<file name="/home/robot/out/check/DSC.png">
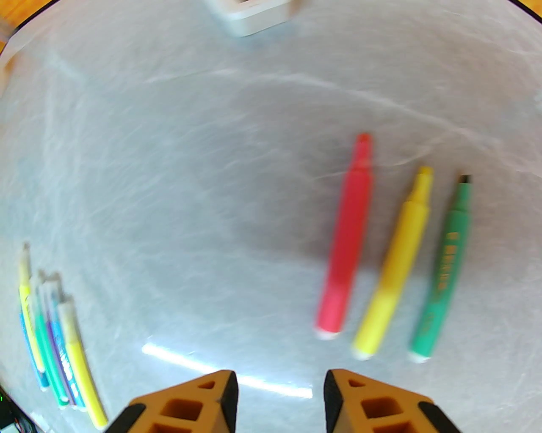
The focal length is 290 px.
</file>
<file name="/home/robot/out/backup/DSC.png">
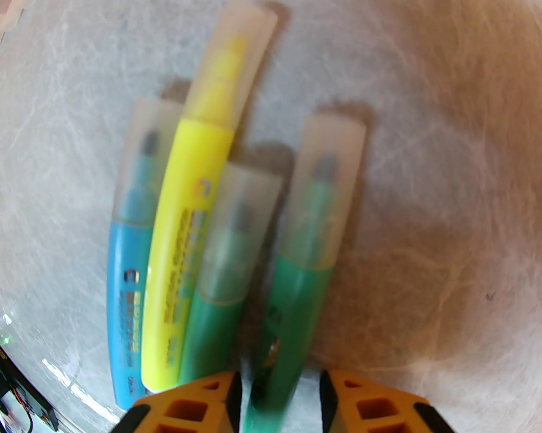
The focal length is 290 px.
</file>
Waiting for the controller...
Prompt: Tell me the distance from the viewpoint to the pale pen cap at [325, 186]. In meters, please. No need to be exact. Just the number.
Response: 0.07

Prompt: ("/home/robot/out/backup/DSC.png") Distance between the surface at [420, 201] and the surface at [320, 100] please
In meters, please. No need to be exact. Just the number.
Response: 0.04

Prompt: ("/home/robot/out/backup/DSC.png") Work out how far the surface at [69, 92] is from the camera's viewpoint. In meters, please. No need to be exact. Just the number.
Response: 0.08

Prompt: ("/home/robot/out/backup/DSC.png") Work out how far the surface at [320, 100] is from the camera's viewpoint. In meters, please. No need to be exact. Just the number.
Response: 0.07

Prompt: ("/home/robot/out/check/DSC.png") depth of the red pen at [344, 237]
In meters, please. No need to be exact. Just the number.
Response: 0.15

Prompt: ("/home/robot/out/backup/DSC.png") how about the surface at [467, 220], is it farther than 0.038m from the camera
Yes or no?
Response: yes

